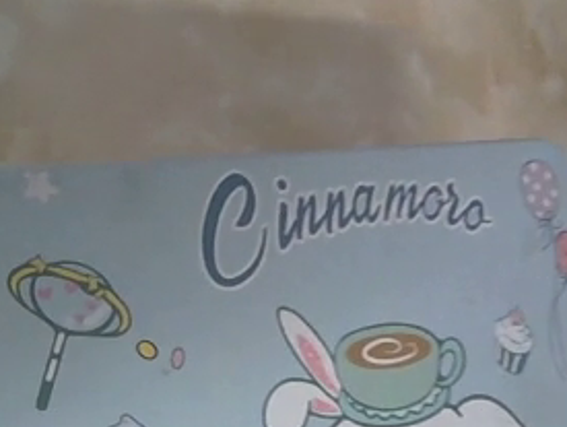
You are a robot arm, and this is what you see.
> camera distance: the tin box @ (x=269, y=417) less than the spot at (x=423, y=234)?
Yes.
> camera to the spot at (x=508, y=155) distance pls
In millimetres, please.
214 mm.
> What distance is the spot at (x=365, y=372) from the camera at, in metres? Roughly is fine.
0.18 m.
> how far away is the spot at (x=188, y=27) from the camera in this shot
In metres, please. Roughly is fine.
0.26 m.
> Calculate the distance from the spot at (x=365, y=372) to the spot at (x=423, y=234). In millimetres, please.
37 mm.
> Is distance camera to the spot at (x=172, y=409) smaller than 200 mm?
Yes.
